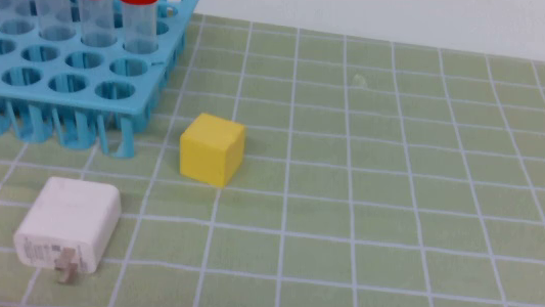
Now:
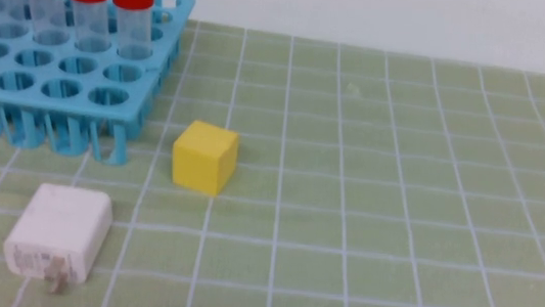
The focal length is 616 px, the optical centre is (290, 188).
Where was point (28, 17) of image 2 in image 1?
[33, 13]
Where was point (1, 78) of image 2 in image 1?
[8, 73]
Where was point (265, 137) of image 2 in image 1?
[272, 129]
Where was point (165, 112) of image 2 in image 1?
[172, 105]
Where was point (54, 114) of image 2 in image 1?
[61, 108]
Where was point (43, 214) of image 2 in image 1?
[52, 205]
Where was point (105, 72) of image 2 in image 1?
[112, 66]
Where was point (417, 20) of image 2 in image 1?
[423, 11]
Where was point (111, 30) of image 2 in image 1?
[117, 25]
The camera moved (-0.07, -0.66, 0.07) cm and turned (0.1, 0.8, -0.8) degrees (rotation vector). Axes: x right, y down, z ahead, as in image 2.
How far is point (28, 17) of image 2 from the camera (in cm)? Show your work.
Same point in image 1: (33, 13)
Lens distortion: small
Without the rotation = (33, 13) rotated by (-0.1, -0.8, 0.8) degrees = (25, 9)
Disparity in y = 9 - 17 = -8 px, too small to triangulate
Depth ≈ 48.1 cm
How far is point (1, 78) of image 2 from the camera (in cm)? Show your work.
Same point in image 1: (8, 73)
Lens distortion: small
Without the rotation = (8, 73) rotated by (-0.1, -0.8, 0.8) degrees = (-1, 69)
Disparity in y = 69 - 78 = -9 px, too small to triangulate
Depth ≈ 43.3 cm
